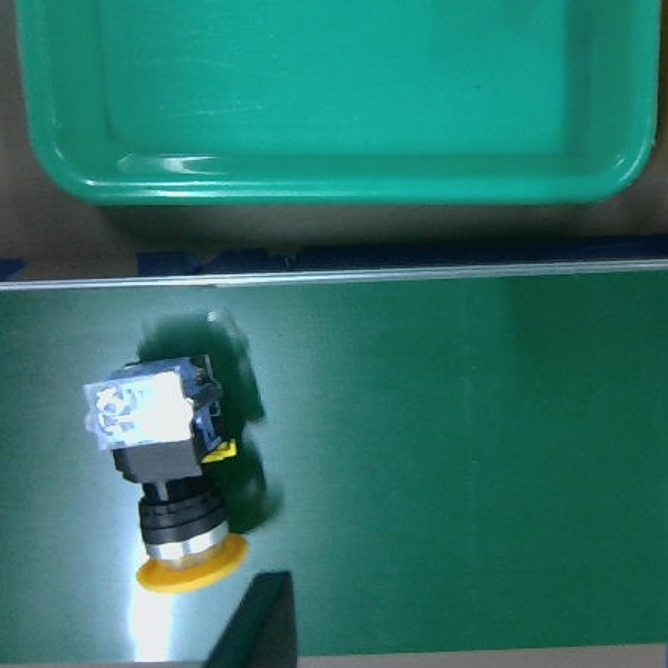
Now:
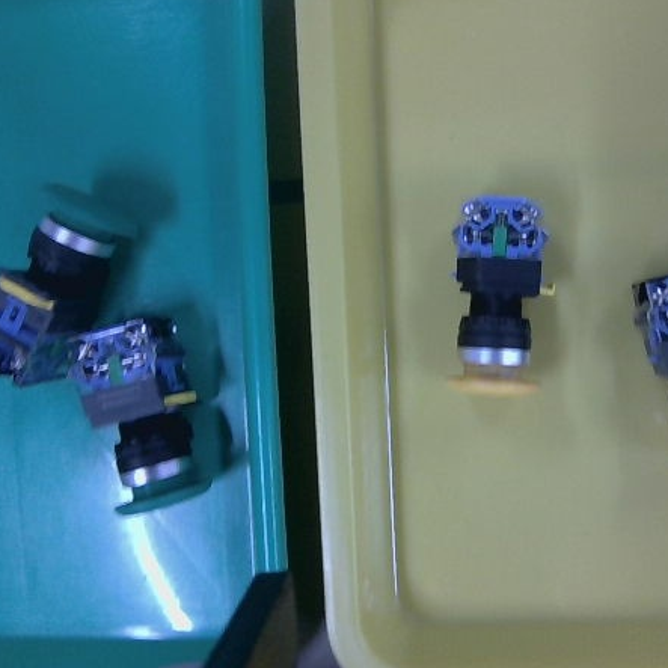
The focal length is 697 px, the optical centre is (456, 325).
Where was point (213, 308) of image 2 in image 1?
out of view
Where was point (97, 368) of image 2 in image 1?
out of view
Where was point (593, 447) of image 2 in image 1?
out of view
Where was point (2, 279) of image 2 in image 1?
out of view
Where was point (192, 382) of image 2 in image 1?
out of view
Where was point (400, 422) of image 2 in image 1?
out of view
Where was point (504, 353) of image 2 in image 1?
out of view
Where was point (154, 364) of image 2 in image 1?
out of view
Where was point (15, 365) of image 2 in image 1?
out of view
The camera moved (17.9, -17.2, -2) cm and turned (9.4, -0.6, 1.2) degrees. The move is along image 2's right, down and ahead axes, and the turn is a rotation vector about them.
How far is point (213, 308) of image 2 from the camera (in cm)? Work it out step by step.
Same point in image 1: out of view, so can't triangulate
Estimated depth ≈ 29.9 cm
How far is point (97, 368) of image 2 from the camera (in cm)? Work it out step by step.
Same point in image 1: out of view, so can't triangulate
Estimated depth ≈ 27.5 cm
